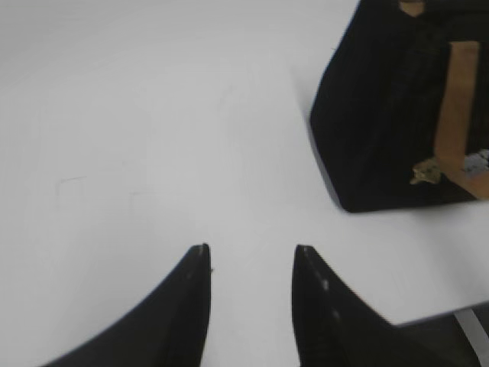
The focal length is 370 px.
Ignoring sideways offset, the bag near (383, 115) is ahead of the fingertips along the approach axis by 23.4 centimeters.
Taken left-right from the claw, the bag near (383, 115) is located 11.9 centimeters to the right.
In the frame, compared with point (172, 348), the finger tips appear higher.
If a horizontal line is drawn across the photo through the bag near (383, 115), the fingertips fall below it.
